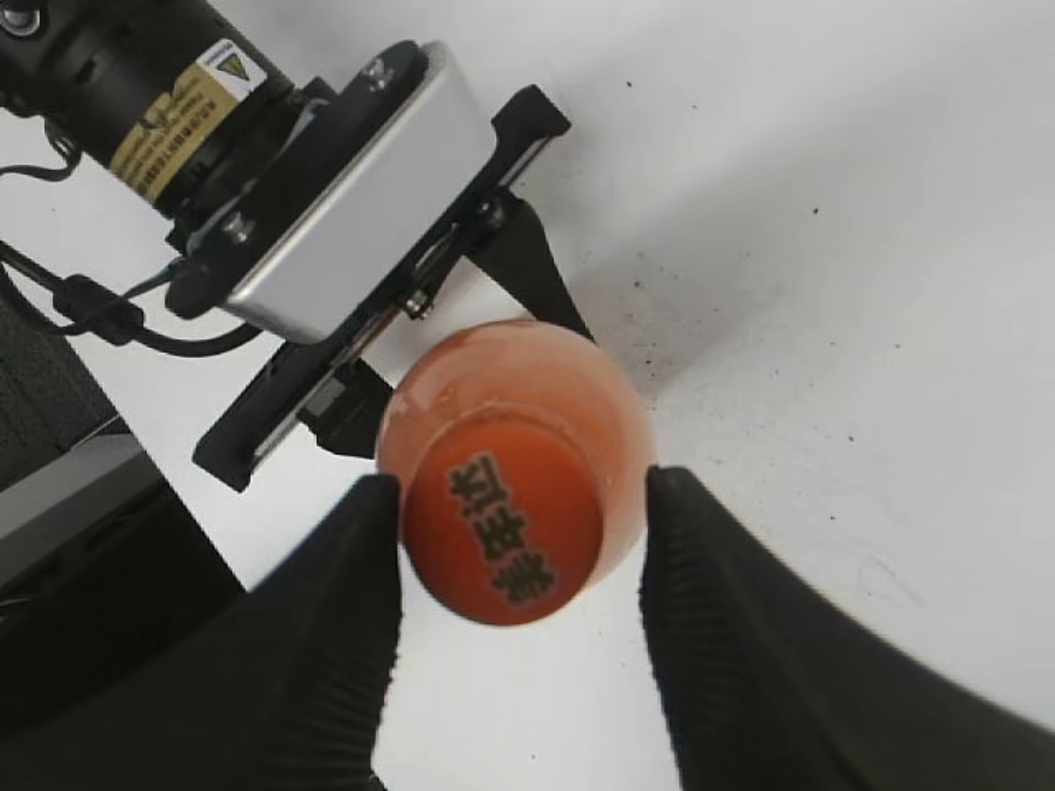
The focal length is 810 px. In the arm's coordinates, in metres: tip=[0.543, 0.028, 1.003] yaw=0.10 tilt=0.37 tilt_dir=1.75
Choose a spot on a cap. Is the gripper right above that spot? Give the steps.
Cap: at (503, 524)
Where the gripper would land: (523, 535)
Offset right in the picture ≈ -0.003 m
Offset up in the picture ≈ 0.003 m
Picture right, in the arm's axes = (cos(yaw), sin(yaw)) = (cos(0.10), sin(0.10)) = (0.995, 0.100)
Picture up, in the arm's axes = (-sin(yaw), cos(yaw)) = (-0.100, 0.995)
Move = offset right × picture right + offset up × picture up = -0.003 × (0.995, 0.100) + 0.003 × (-0.100, 0.995) = (-0.003, 0.003) m
Target = tip + move = (0.543, 0.028) + (-0.003, 0.003) = (0.540, 0.031) m
Length of the move = √((-0.003)² + 0.003²) = 0.004 m
Lined up (within 0.02 m)? 0.004 < 0.02, so yes
